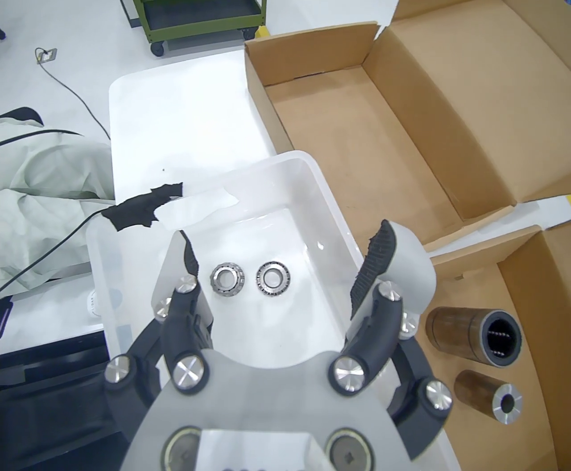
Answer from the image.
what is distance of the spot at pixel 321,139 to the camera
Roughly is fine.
Depth: 0.30 m.
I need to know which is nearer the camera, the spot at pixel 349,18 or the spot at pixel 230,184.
It looks like the spot at pixel 230,184 is nearer.
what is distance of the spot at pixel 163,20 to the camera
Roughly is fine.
I'd say 1.03 m.
